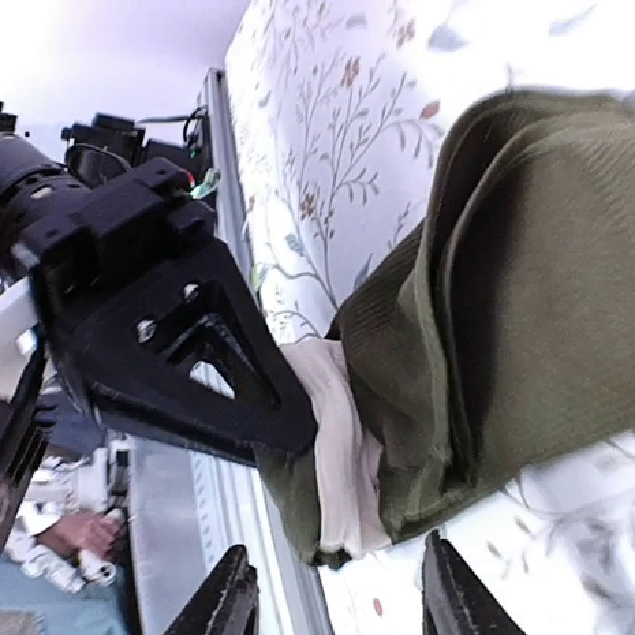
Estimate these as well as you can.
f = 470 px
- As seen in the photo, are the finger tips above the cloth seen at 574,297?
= no
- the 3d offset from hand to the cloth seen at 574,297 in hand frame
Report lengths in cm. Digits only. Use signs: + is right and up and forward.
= +5.4, +5.2, +2.7
